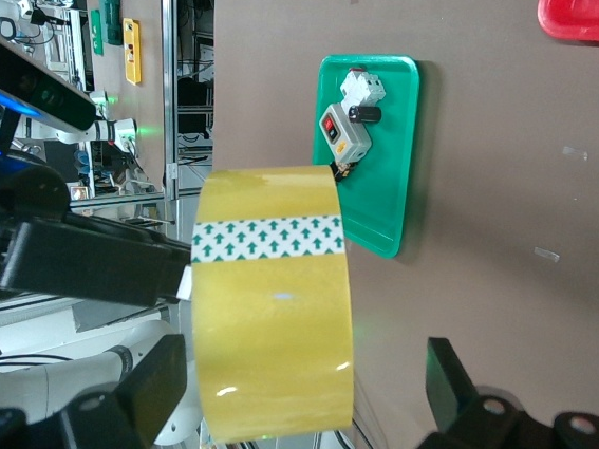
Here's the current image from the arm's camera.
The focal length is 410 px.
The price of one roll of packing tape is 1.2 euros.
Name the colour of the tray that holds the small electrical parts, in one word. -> Green
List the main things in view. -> A roll of tape, a tray holding small electrical parts, part of another tray, and robotic equipment are in view.
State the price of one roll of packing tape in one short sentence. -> One roll of packing tape costs 1.2 euros.
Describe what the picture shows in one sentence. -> A large roll of tape is seen up close above a brown work surface with trays on it and robotic equipment along the left side.
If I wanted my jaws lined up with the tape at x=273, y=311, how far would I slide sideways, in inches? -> 0.4 inches to the left
